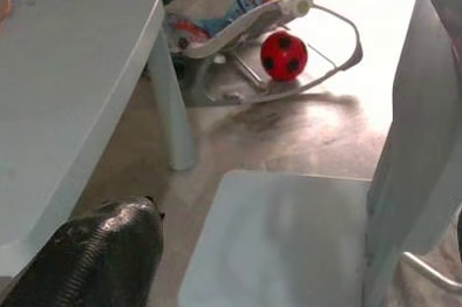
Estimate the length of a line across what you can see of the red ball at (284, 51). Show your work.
Actual span ≈ 14.2 cm
Endpoints: (284, 32), (284, 80)
Apparent span = 80 - 32 = 48 px
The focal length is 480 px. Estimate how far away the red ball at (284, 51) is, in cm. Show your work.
Distance from the camera = focal length · actual span / apparent span = 480 · 14.2 / 48 = 142.0 cm
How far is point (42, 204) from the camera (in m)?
0.523
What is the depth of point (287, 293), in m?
0.635
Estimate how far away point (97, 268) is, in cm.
7.1
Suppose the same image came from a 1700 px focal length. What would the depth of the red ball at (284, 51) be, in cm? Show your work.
Distance from the camera = focal length · actual span / apparent span = 1700 · 14.2 / 48 = 502.9 cm
